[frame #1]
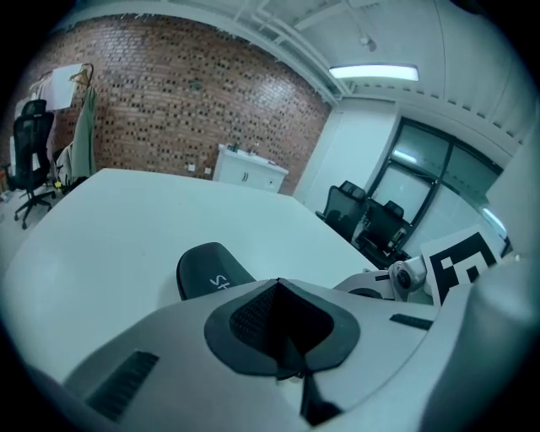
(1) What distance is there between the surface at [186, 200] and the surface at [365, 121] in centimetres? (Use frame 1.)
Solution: ~270.9 centimetres
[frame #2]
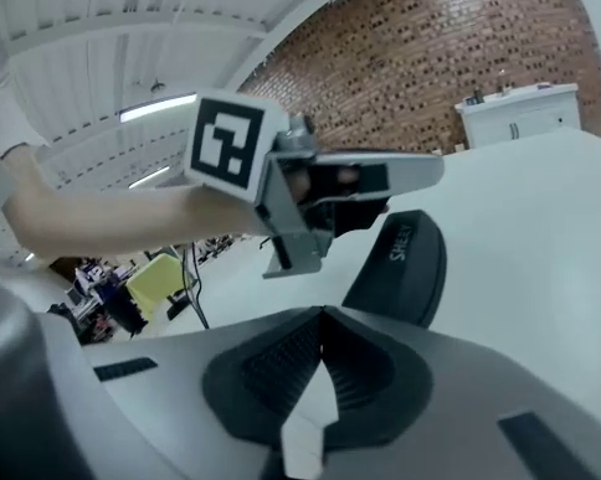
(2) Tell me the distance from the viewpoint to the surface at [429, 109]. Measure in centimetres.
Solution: Estimated at 128.4 centimetres.
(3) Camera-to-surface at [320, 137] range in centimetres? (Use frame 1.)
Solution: I'd say 234.5 centimetres.
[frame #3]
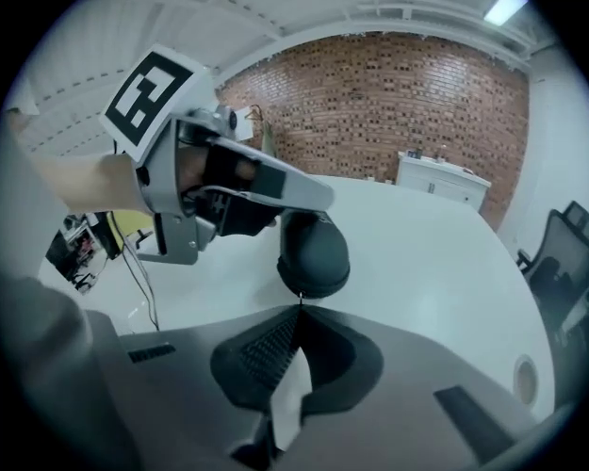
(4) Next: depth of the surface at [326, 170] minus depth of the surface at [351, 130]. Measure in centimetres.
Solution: by 49.3 centimetres
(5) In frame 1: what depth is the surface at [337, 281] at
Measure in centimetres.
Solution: It's about 23.9 centimetres away.
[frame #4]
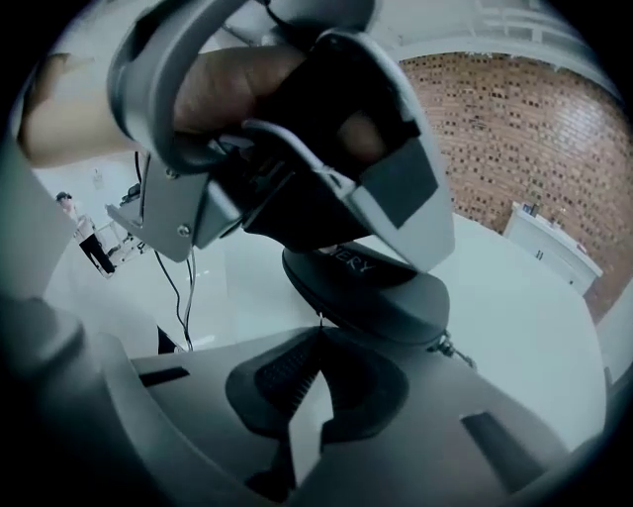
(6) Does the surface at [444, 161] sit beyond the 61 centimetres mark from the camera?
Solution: Yep.
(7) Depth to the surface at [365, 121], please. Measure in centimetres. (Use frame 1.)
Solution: 160.4 centimetres or so.
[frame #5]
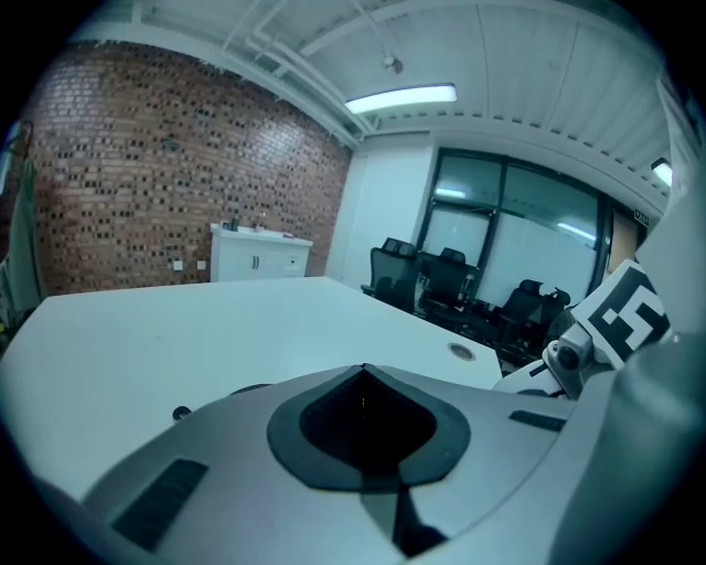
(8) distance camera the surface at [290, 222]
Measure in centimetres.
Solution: The depth is 203.1 centimetres.
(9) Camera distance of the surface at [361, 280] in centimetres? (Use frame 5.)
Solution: The camera is 248.9 centimetres from the surface at [361, 280].
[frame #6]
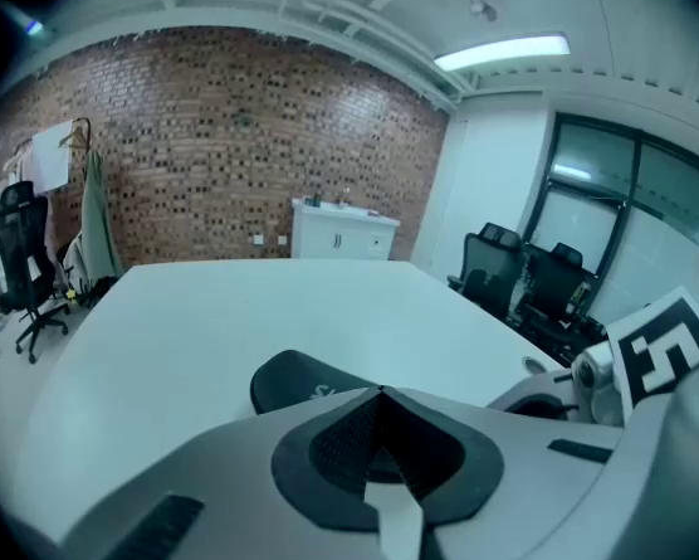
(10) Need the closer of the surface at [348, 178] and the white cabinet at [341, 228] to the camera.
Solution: I'd say the white cabinet at [341, 228].
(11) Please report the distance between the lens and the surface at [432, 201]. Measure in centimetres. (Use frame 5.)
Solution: 211.1 centimetres from the camera.
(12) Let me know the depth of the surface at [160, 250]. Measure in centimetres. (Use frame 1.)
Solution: 15.2 centimetres or so.
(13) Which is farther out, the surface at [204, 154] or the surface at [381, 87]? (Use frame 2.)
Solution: The surface at [381, 87] is further away.
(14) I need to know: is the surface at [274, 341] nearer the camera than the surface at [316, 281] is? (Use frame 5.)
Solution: Yep.
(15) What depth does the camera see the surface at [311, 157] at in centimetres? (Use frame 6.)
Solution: Maybe 170.3 centimetres.
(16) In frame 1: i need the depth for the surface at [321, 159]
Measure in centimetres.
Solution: It's roughly 232.5 centimetres from the lens.
